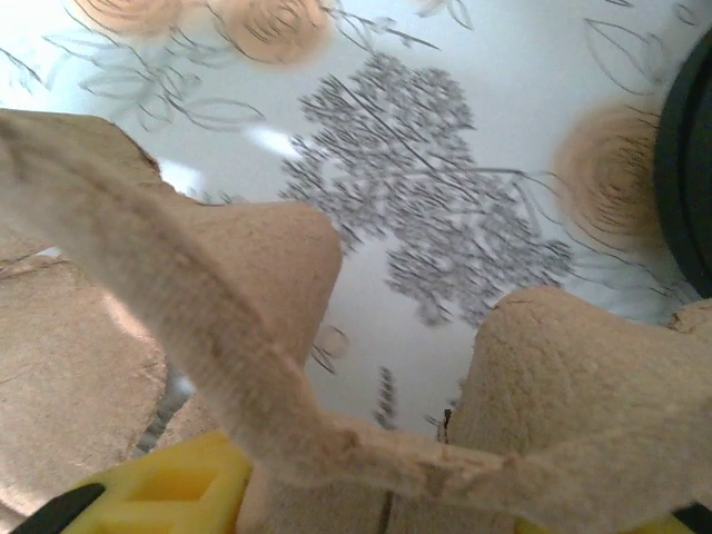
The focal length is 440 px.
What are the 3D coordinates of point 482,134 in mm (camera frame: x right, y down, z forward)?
(33, -36, 117)

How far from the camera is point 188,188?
0.12m

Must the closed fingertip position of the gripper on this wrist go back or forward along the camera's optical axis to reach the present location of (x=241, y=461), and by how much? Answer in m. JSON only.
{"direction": "back", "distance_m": 0.024}

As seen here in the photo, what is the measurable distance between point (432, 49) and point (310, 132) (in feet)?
0.13

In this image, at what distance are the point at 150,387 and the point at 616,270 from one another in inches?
4.96

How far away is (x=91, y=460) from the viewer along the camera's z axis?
10.7cm

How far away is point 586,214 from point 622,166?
0.02m

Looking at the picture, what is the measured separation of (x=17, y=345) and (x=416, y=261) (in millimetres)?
101

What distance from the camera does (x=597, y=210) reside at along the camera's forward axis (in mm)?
116

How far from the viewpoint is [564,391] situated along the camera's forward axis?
0.06m

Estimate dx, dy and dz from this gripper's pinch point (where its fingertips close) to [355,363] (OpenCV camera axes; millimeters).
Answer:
(-2, -10, 22)

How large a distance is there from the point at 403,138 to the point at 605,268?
2.54 inches

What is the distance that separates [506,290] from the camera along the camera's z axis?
11.6 cm

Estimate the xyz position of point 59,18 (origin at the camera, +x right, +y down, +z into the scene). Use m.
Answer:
(-0.083, -0.068, 0.118)

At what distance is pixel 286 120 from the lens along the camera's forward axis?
11.7 cm

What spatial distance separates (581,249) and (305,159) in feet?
0.26

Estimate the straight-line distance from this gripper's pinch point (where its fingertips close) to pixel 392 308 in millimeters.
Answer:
34

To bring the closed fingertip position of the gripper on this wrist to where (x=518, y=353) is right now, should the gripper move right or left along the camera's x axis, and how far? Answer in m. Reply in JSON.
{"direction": "right", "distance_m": 0.024}

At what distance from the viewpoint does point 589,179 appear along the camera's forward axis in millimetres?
116

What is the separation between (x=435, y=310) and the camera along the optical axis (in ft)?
0.38

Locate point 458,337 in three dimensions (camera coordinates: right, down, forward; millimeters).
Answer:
(26, 19, 115)

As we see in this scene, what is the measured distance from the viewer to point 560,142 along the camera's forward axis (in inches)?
4.58
